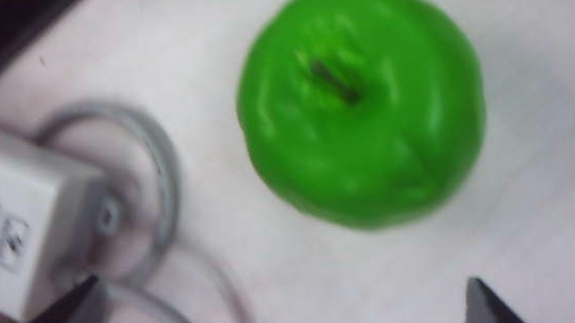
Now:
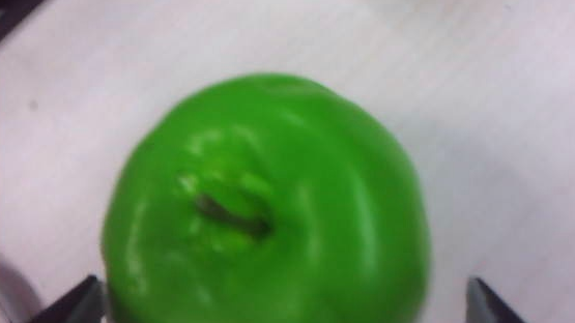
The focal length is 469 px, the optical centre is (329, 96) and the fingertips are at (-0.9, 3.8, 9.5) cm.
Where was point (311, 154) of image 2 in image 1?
[395, 39]
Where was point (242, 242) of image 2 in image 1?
[339, 104]
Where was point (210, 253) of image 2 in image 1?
[318, 108]
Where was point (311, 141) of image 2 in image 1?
[395, 26]
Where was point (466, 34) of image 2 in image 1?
out of view
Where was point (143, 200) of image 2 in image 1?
[268, 68]
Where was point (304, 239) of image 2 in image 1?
[386, 96]
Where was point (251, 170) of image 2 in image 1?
[348, 48]
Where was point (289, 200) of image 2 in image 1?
[376, 73]
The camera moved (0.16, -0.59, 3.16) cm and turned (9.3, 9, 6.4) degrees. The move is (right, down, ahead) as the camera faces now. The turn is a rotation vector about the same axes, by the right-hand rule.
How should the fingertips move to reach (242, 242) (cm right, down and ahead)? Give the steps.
Match in image 1: (339, 104)
Lens distortion: small
With the camera's turn undone = (339, 104) rotated by (-9.3, -9, -6.4) degrees = (270, 184)
Shift in y = 184 - 242 = -58 px
Pixels from centre = 184 - 96 = 88 px
Depth = (focal length × move down - pixels from centre × move ahead) / shift = (469 × (-0.59) - 88 × 3.16) / (-58) = (-276.71 - 278.08) / (-58) = -554.79 / (-58) = 9.6 cm
Right of the camera = (x - centre x) × depth / focal length = (242 - 329) × 9.6 / 469 = -1.8 cm
Down from the camera = (y - centre y) × depth / focal length = (242 - 96) × 9.6 / 469 = 3.0 cm
From the fingertips = (right, down, depth) - fingertips = (-1.8, 3.0, 9.6) - (-0.9, 3.8, 9.5) = (-0.9, -0.8, 0.1) cm
If I closed now, would that point be between the fingertips? yes
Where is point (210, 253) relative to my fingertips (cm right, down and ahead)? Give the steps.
Match in image 1: (318, 108)
Lens distortion: small
With the camera's turn undone = (318, 108) rotated by (-9.3, -9, -6.4) degrees = (248, 191)
Shift in y = 191 - 253 = -62 px
Pixels from centre = 191 - 96 = 95 px
Depth = (focal length × move down - pixels from centre × move ahead) / shift = (469 × (-0.59) - 95 × 3.16) / (-62) = (-276.71 - 300.2) / (-62) = -576.91 / (-62) = 9.3 cm
Right of the camera = (x - centre x) × depth / focal length = (210 - 329) × 9.3 / 469 = -2.4 cm
Down from the camera = (y - centre y) × depth / focal length = (253 - 96) × 9.3 / 469 = 3.1 cm
From the fingertips = (right, down, depth) - fingertips = (-2.4, 3.1, 9.3) - (-0.9, 3.8, 9.5) = (-1.5, -0.7, -0.2) cm
If I closed now, would that point be between the fingertips? yes
